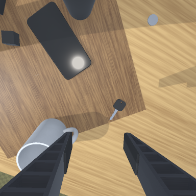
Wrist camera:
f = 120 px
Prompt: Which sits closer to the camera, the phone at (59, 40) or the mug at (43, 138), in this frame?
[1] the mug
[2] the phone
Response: [1]

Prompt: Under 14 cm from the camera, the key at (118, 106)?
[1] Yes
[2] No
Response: [2]

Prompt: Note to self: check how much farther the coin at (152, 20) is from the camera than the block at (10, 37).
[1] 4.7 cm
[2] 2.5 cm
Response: [1]

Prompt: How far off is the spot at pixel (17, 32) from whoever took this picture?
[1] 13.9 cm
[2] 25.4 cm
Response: [2]

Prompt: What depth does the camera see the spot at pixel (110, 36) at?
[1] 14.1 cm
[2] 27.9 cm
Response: [2]

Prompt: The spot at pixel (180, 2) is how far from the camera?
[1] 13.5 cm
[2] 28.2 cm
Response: [2]

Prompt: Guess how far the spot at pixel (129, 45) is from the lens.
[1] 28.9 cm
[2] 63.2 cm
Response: [1]

